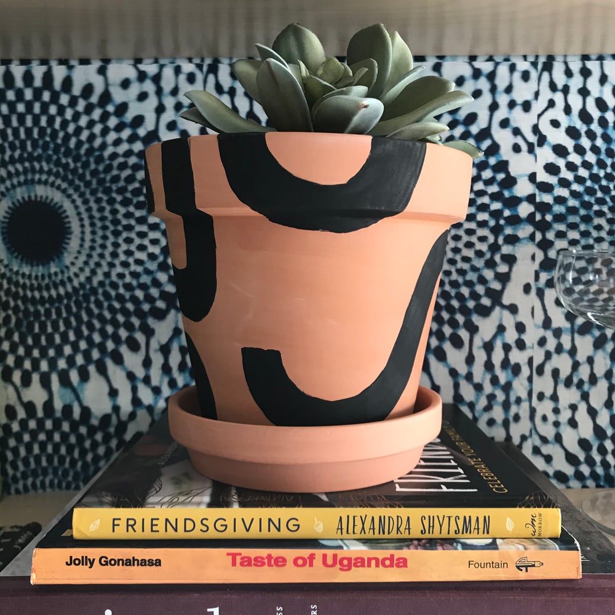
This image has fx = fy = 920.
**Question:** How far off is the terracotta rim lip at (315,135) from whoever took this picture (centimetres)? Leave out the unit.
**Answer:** 43.3

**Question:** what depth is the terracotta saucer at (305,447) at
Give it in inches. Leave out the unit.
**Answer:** 17.9

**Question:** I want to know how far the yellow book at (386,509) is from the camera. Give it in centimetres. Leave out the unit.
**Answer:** 44.2

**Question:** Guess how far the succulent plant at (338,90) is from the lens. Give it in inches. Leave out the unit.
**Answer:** 17.1

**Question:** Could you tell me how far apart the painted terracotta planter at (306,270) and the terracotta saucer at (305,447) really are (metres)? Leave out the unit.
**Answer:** 0.087

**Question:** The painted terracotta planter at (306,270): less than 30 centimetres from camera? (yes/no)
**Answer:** No.

